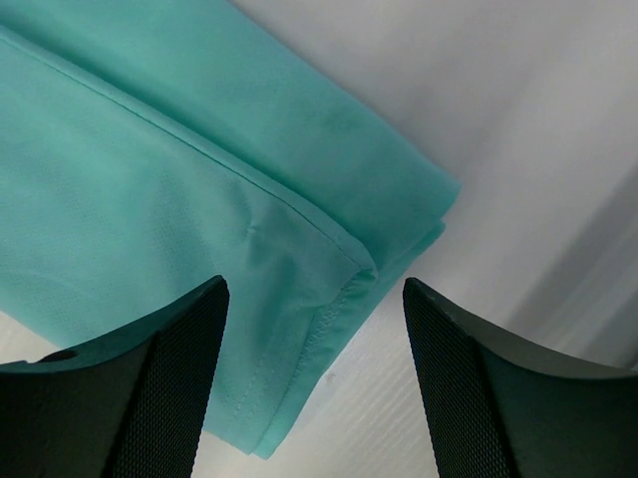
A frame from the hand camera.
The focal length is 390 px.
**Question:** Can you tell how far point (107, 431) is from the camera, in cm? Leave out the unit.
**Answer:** 7

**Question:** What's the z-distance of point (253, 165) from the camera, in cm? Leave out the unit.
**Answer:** 17

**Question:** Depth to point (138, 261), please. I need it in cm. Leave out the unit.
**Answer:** 18

